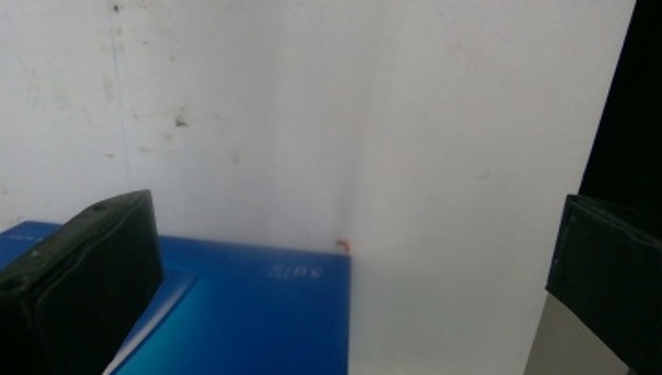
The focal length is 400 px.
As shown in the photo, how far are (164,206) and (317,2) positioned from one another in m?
0.169

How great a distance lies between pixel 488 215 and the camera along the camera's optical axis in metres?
0.267

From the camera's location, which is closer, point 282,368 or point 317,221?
point 282,368

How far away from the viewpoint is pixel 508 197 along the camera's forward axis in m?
0.263

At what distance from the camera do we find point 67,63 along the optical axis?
24.7cm

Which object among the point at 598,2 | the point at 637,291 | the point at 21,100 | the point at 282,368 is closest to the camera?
the point at 637,291

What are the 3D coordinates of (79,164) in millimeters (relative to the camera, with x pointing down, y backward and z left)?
(-16, -270, 175)

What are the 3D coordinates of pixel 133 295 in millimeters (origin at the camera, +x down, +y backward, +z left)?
(22, -81, 41)

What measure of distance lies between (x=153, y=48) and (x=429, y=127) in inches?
6.97

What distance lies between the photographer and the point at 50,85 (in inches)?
9.93

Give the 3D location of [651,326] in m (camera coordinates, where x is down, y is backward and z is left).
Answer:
(0.024, -0.070, -0.055)

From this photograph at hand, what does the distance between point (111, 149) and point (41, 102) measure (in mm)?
54

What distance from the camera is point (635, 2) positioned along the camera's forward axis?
222 mm

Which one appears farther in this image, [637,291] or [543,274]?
[543,274]

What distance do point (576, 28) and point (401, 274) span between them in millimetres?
184

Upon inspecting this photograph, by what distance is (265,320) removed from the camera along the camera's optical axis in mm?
206

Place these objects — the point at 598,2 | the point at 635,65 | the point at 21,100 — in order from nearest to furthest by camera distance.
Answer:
the point at 598,2 → the point at 21,100 → the point at 635,65

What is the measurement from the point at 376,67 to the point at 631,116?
0.869ft

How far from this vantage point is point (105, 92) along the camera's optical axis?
252mm

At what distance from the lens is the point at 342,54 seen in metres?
0.238

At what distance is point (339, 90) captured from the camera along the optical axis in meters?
0.245

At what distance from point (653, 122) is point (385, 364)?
311 mm
